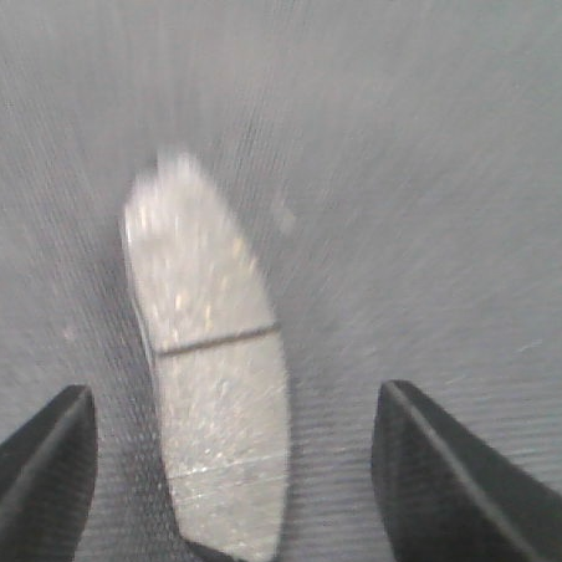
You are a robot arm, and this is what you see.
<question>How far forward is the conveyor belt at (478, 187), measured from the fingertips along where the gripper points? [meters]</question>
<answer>0.086 meters</answer>
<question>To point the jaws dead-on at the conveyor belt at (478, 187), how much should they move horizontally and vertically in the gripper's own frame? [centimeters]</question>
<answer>right by 7.6 centimeters, up by 2.6 centimeters</answer>
